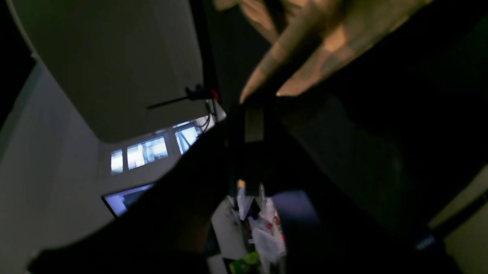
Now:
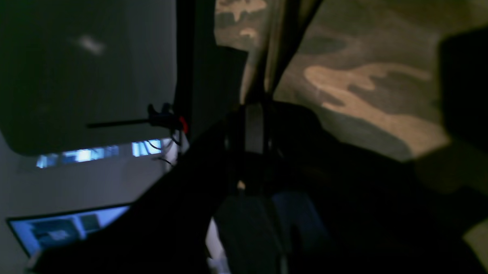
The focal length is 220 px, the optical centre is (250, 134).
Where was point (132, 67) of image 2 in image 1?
[168, 59]
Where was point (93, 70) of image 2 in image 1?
[143, 67]
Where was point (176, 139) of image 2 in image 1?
[211, 110]
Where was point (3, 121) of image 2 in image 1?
[91, 117]
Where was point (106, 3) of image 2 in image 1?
[143, 14]
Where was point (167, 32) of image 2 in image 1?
[187, 25]
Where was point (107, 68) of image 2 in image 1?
[152, 64]
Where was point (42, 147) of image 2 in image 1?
[119, 134]
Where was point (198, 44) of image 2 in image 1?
[210, 20]
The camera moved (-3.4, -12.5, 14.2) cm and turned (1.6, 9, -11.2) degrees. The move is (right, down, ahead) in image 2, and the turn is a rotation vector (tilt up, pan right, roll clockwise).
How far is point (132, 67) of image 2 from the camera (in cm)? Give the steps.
Match in image 1: (168, 59)
Lens distortion: small
Without the rotation = (168, 59) rotated by (-1.6, -9, 11.2) degrees = (144, 42)
Disparity in y = 42 - 67 = -25 px
Pixels from centre = 42 - 134 = -92 px
Depth = (focal length × move down - pixels from centre × move ahead) / disparity = (220 × (-12.5) - (-92) × 14.2) / (-25) = (-2750 - (-1306.4)) / (-25) = -1443.6 / (-25) = 57.7 cm
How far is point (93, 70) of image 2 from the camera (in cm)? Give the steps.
Match in image 1: (143, 67)
Lens distortion: small
Without the rotation = (143, 67) rotated by (-1.6, -9, 11.2) degrees = (114, 43)
Disparity in y = 43 - 70 = -27 px
Pixels from centre = 43 - 134 = -91 px
Depth = (focal length × move down - pixels from centre × move ahead) / disparity = (220 × (-12.5) - (-91) × 14.2) / (-27) = (-2750 - (-1292.2)) / (-27) = -1457.8 / (-27) = 54.0 cm
